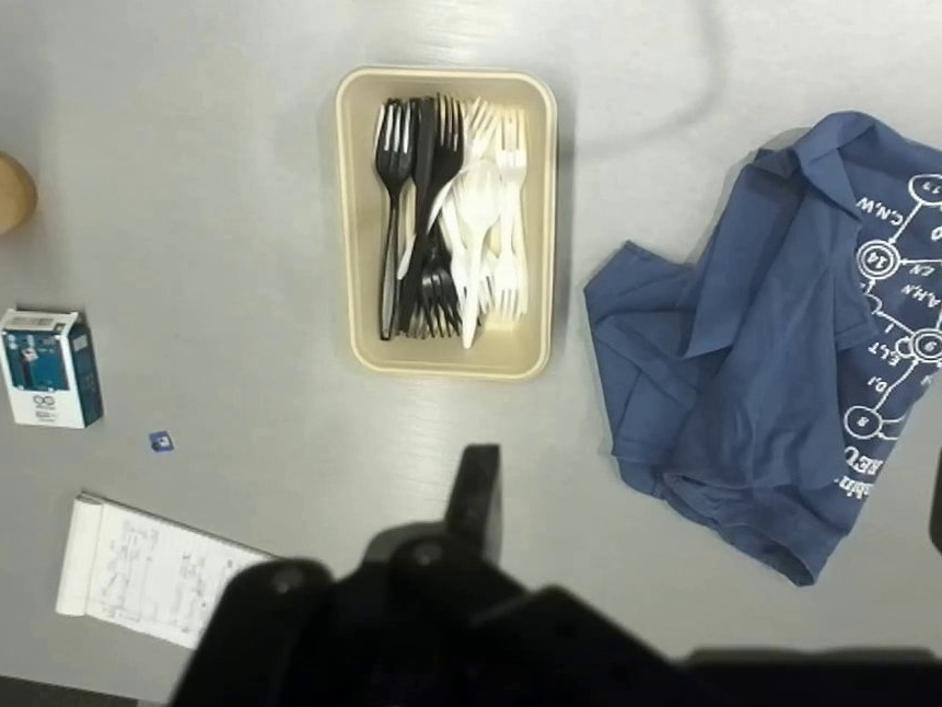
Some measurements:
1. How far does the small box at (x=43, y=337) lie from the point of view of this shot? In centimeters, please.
65.6cm
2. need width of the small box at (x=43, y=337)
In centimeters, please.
7.4cm
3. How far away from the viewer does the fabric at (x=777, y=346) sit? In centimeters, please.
59.0cm
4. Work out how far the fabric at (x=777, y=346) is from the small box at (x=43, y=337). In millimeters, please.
585mm
